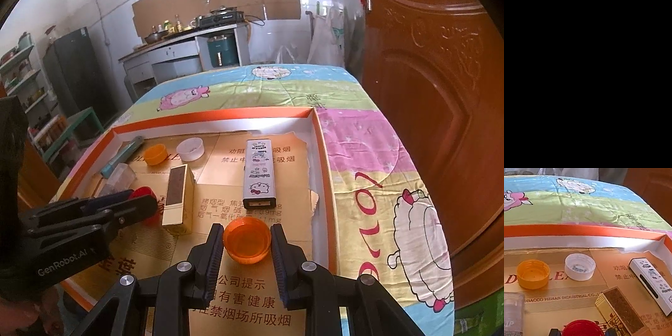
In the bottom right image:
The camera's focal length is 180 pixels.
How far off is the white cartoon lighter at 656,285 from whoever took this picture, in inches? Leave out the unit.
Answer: 7.0
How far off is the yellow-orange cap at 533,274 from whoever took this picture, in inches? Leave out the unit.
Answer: 6.1
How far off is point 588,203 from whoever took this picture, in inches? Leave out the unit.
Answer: 13.3
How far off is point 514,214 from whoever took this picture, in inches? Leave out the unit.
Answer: 10.0
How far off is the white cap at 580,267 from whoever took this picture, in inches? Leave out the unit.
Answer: 6.9
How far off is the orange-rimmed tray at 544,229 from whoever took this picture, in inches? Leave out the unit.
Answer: 7.3
